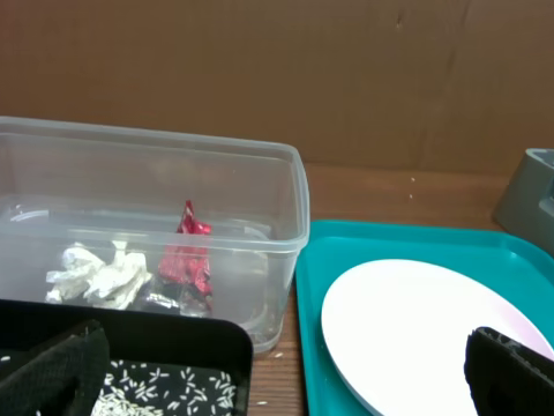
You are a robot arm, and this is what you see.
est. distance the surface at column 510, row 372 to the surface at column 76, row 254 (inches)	9.8
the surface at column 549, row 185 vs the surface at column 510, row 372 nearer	surface at column 510, row 372
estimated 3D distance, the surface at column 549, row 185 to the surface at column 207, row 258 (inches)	17.0
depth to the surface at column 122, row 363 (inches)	10.5
